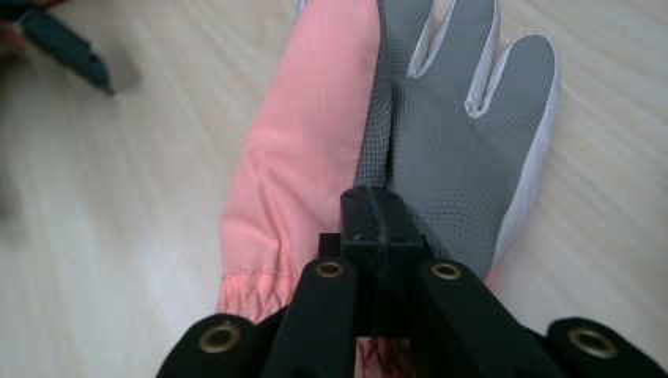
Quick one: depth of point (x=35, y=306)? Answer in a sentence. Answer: Measured from the camera, point (x=35, y=306) is 5.4in away.
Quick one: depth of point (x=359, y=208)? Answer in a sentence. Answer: Measured from the camera, point (x=359, y=208) is 3.7in away.
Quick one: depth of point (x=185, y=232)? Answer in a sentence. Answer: Measured from the camera, point (x=185, y=232) is 5.7in away.
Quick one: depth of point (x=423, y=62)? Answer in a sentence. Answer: Measured from the camera, point (x=423, y=62) is 6.6in away.
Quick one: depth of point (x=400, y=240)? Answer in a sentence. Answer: Measured from the camera, point (x=400, y=240) is 3.0in away.
